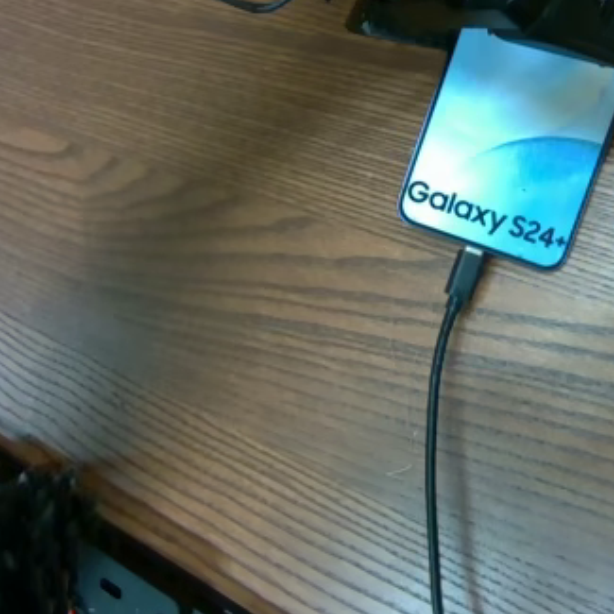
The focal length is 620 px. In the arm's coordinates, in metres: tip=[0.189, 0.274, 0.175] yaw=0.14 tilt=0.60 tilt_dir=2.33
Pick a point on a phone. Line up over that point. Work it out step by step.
Phone: at (526, 106)
Where the gripper would land: (537, 384)
Error right in the picture: about -0.003 m
Error up in the picture: about 0.118 m
Picture right, in the arm's axes = (cos(yaw), sin(yaw)) = (cos(0.14), sin(0.14)) = (0.990, 0.140)
Picture up, in the arm's axes = (-sin(yaw), cos(yaw)) = (-0.140, 0.990)
Move = error right * picture right + error up * picture up = -0.003 * (0.990, 0.140) + 0.118 * (-0.140, 0.990) = (-0.019, 0.116) m
Target = tip + move = (0.189, 0.274) + (-0.019, 0.116) = (0.170, 0.390) m
Length of the move = sqrt((-0.019)^2 + 0.116^2) = 0.118 m
Already lined up (within 0.02 m)? 0.118 >= 0.02, so no
